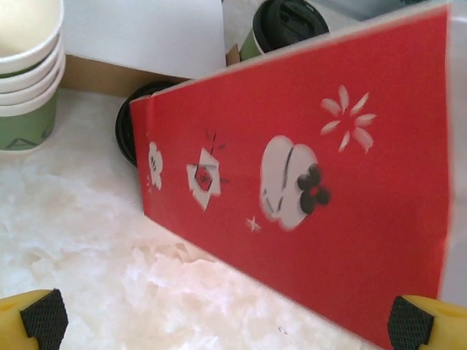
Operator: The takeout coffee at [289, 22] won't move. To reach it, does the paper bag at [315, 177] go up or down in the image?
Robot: up
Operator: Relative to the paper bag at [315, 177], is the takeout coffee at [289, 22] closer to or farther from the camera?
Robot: farther
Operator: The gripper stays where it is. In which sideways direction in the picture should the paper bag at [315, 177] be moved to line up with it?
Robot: left
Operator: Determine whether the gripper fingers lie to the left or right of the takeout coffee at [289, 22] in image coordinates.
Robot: left
